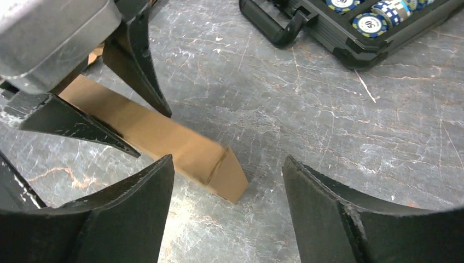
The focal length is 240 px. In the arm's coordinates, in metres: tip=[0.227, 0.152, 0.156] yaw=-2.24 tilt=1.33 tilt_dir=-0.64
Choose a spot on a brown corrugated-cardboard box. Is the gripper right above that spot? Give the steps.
Brown corrugated-cardboard box: at (207, 164)
Where the gripper would land: (247, 198)
Gap right in the image ≈ -0.019 m
Gap up in the image ≈ 0.003 m
Image right, in the arm's axes = (cos(yaw), sin(yaw)) = (cos(-2.24), sin(-2.24)) = (-0.620, -0.784)
Image up, in the arm's axes = (-sin(yaw), cos(yaw)) = (0.784, -0.620)
Move = gap right × image right + gap up × image up = -0.019 × (-0.620, -0.784) + 0.003 × (0.784, -0.620) = (0.014, 0.013) m
New position = tip + move = (0.227, 0.152) + (0.014, 0.013) = (0.241, 0.165) m
Length of the move = √(0.014² + 0.013²) = 0.019 m
Lined up (within 0.02 m)? 0.019 < 0.02, so yes
